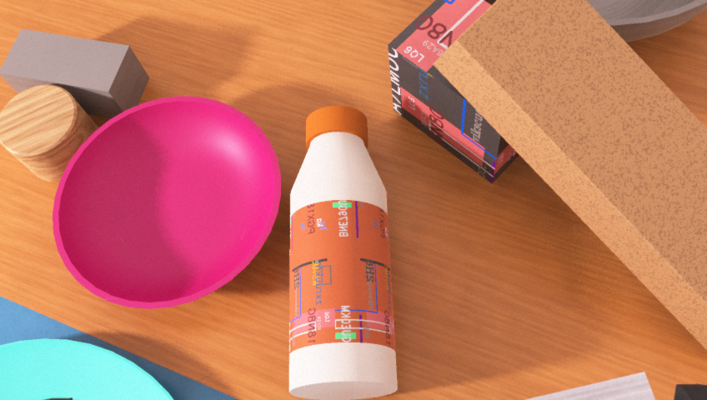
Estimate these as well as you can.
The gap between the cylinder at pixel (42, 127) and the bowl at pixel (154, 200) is 0.006 m.
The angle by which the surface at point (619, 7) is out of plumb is 83°.
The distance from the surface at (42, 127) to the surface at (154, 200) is 0.065 m.
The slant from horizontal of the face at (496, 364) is 0°.
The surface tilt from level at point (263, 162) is 56°.
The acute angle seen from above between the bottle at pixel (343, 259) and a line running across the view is 88°.
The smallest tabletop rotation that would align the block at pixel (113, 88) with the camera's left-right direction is 14°.
